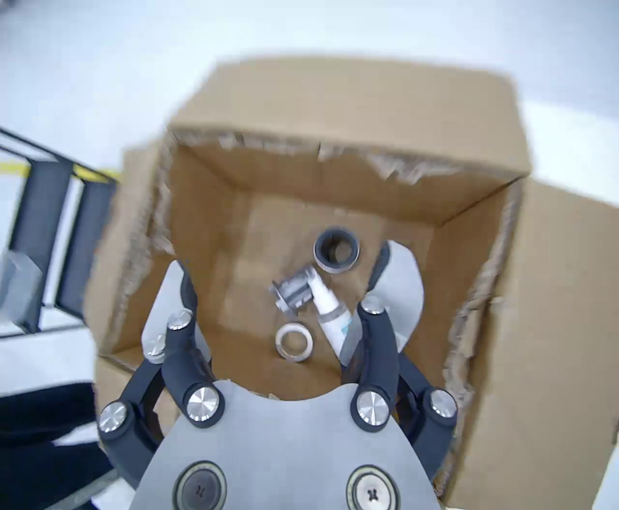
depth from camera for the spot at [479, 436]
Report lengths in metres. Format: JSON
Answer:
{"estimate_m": 0.141}
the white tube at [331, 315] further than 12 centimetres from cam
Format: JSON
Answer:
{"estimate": true}
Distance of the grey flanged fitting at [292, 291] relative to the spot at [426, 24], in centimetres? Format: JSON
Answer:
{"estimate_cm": 146.4}
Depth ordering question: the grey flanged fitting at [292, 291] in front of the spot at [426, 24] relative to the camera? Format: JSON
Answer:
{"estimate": true}
